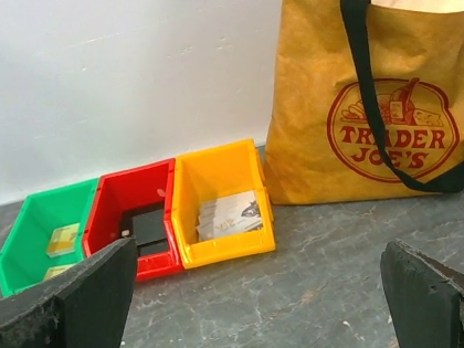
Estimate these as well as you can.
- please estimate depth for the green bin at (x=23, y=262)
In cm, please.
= 60.1
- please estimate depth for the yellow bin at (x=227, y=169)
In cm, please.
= 65.6
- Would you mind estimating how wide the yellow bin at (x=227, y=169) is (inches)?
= 4.9
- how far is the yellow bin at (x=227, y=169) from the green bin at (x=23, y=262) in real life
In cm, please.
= 31.5
